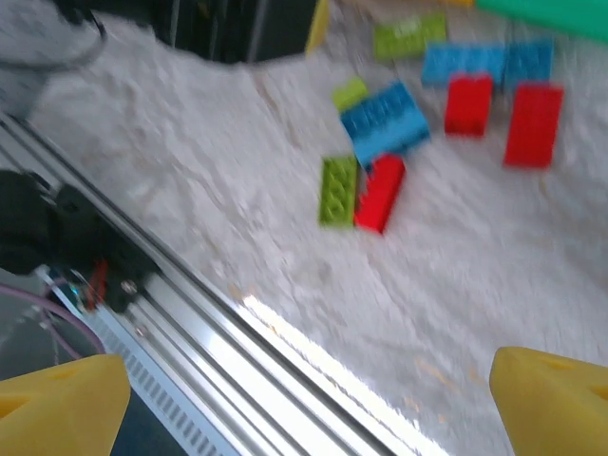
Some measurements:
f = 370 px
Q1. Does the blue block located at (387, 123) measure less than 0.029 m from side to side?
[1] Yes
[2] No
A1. [2] No

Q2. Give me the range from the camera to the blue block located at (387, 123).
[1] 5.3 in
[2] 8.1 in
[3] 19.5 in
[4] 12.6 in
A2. [4] 12.6 in

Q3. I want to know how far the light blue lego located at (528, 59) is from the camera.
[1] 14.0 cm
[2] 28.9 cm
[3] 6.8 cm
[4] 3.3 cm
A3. [2] 28.9 cm

